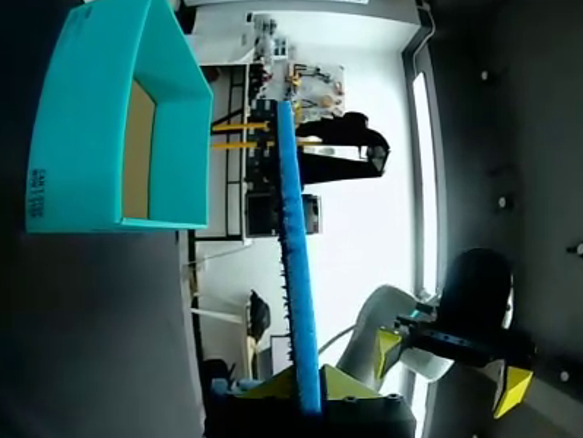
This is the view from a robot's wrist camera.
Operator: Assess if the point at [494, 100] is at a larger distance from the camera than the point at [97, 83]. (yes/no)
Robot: yes
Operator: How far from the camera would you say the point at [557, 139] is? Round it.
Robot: 1.8 m
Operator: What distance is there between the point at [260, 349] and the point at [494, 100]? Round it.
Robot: 3.6 m
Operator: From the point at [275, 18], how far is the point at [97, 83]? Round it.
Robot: 3.1 m
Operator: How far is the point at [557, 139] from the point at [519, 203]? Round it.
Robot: 0.8 m
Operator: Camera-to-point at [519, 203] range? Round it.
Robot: 2.4 m
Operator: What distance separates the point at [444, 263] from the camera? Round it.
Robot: 2.8 m
